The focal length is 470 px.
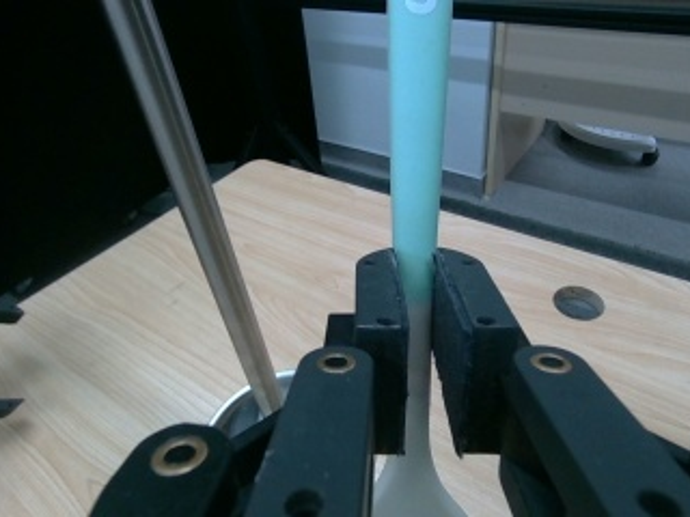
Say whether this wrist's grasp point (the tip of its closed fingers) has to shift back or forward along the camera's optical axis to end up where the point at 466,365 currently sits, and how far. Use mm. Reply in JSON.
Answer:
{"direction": "back", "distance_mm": 36}

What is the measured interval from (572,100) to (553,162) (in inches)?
20.25

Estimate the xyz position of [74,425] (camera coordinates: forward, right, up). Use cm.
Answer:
(43.6, -24.3, -15.1)

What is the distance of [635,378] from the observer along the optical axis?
39.1 cm

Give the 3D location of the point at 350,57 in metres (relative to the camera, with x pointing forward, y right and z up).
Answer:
(1.734, 0.023, 0.747)

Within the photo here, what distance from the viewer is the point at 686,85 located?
1149 millimetres

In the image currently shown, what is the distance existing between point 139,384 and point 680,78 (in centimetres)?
139.8

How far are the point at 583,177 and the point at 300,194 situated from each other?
143.1 cm

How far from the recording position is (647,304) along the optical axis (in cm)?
45.1

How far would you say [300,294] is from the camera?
1.737 feet

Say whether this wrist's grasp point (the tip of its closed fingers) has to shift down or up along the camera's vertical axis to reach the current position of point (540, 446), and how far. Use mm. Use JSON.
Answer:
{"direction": "down", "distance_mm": 18}

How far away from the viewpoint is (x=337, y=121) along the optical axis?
6.397 feet

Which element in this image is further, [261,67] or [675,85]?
[261,67]

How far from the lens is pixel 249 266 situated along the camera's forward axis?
1.903ft

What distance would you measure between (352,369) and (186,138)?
176 millimetres

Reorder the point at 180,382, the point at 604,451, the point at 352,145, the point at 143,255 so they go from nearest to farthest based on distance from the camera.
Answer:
the point at 604,451 → the point at 180,382 → the point at 143,255 → the point at 352,145

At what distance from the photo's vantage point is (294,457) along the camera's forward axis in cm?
5.3

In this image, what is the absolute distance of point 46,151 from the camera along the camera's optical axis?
141.3 centimetres

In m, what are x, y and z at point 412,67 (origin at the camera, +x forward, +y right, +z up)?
(0.079, 0.012, 0.032)

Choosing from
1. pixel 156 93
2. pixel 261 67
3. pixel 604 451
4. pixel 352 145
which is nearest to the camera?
pixel 604 451

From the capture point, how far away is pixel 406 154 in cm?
8.7

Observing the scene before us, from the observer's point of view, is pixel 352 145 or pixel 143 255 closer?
pixel 143 255

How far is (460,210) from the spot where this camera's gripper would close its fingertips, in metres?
1.609

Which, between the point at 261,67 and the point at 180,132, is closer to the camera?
the point at 180,132

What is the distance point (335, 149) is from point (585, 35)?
41.90 inches

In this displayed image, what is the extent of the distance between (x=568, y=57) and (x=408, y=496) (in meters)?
1.462

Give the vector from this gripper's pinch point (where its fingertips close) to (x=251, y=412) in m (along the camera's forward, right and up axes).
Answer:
(0.301, -0.097, -0.128)
